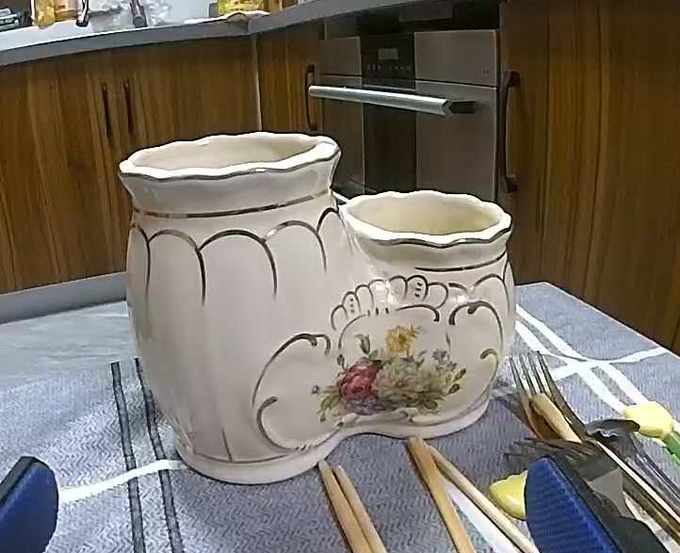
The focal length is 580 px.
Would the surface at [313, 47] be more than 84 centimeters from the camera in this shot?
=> Yes
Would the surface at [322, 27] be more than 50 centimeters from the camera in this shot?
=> Yes
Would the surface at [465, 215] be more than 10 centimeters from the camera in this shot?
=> Yes
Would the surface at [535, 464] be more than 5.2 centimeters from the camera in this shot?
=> Yes
